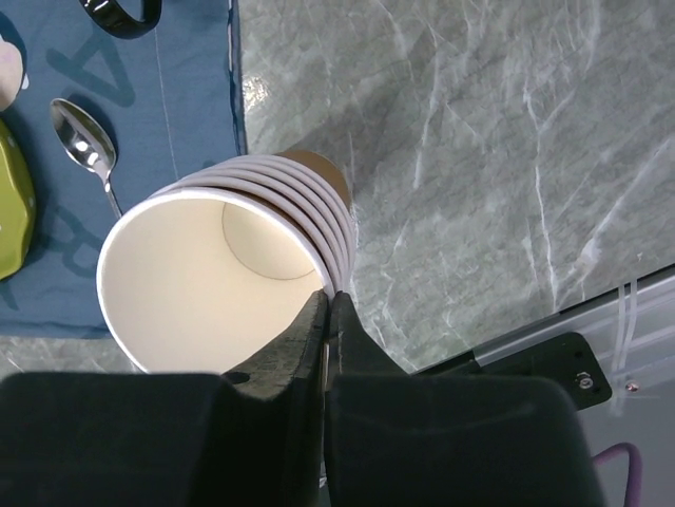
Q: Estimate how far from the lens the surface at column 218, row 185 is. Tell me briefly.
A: The depth is 14.1cm.
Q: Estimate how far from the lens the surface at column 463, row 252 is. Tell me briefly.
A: Roughly 29.7cm from the viewpoint.
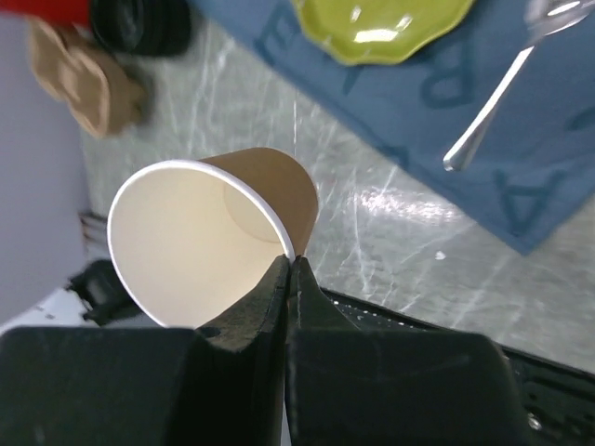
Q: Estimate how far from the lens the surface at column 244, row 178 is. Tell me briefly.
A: The depth is 13.6cm.
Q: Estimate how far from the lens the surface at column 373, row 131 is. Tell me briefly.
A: Roughly 35.5cm from the viewpoint.
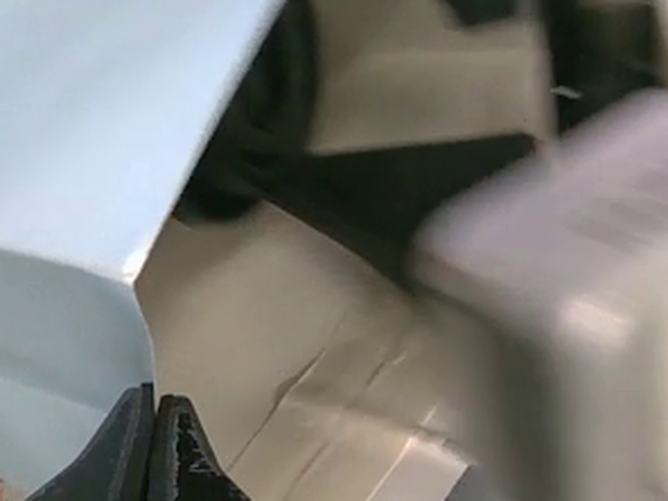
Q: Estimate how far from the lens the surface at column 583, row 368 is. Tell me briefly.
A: The depth is 9.1cm.
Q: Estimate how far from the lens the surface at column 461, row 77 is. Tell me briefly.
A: Roughly 27.1cm from the viewpoint.
